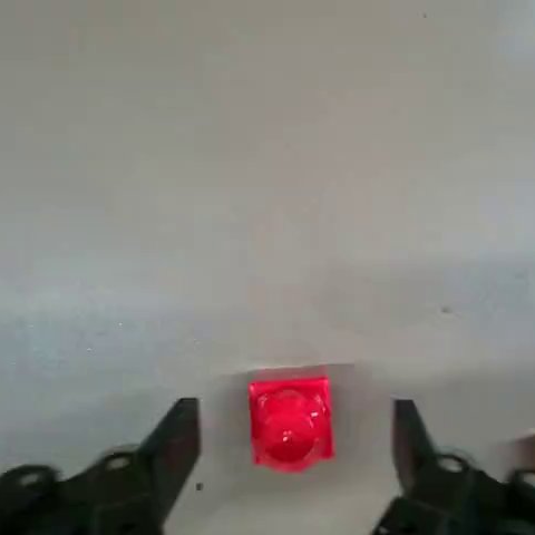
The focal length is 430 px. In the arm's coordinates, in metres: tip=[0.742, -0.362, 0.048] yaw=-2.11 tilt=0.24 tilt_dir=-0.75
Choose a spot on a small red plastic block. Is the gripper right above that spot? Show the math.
Small red plastic block: pixel (290, 414)
Spot straight below the gripper: (298, 411)
Offset right in the image ≈ -0.003 m
Offset up in the image ≈ -0.001 m
Image right, in the arm's axes = (cos(yaw), sin(yaw)) = (cos(-2.11), sin(-2.11)) = (-0.513, -0.858)
Image up, in the arm's axes = (-sin(yaw), cos(yaw)) = (0.858, -0.513)
Move = offset right × image right + offset up × image up = -0.003 × (-0.513, -0.858) + (-0.001) × (0.858, -0.513) = (0.001, 0.003) m
New position = tip + move = (0.742, -0.362) + (0.001, 0.003) = (0.743, -0.359) m
Length of the move = √(0.001² + 0.003²) = 0.003 m
Lined up (within 0.02 m)? 0.003 < 0.02, so yes
